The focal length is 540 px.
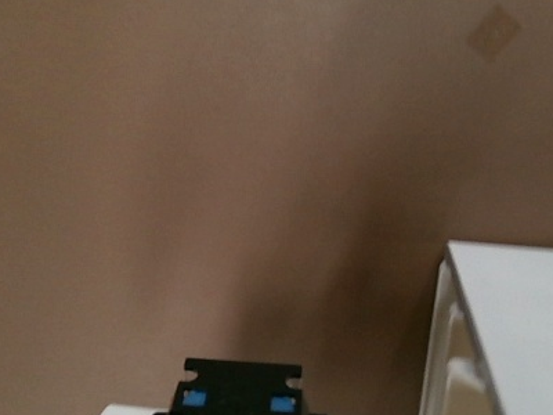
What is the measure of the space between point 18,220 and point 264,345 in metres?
0.243

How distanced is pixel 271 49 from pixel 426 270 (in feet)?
0.689

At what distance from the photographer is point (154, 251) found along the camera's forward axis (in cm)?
45.9

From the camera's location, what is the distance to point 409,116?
1.300 ft

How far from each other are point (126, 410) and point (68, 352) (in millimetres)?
276

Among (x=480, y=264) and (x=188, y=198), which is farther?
(x=188, y=198)

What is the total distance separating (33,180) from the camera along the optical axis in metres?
0.454

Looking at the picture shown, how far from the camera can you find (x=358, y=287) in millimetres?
443

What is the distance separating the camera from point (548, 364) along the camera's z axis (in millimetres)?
257

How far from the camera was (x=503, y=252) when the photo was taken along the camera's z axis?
400mm

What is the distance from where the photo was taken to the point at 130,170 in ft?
1.440

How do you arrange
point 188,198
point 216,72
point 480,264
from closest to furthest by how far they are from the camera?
point 480,264 → point 216,72 → point 188,198

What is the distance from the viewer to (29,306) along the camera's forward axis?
49.6cm

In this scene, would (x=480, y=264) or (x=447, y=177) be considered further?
(x=447, y=177)

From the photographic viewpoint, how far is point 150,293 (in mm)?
473

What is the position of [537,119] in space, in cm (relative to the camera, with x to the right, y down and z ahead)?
(18.6, -6.2, 38.5)

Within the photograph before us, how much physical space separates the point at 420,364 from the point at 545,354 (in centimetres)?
20.4

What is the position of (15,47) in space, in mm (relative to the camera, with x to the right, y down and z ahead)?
(-201, -123, 420)

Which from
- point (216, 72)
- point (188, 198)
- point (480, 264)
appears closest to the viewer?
point (480, 264)

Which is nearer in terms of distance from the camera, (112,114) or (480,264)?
(480,264)

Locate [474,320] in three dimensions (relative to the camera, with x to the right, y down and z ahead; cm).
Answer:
(11.2, 6.4, 29.9)

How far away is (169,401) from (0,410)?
189mm

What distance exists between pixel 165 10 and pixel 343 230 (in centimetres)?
21.2
